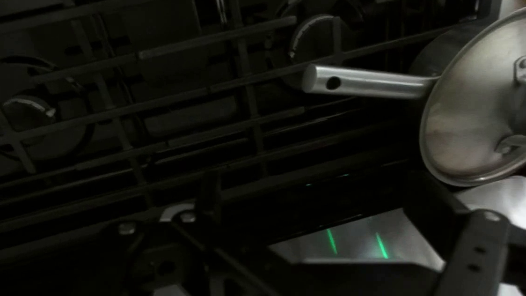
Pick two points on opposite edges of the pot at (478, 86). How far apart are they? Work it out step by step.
Real size ~ 15.9 cm
Edges: (424, 49), (460, 186)
Apparent size = sqrt((460 - 424)**2 + (186 - 49)**2) = 142 px
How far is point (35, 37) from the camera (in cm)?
31.8
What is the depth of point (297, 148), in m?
0.433
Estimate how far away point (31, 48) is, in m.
0.322
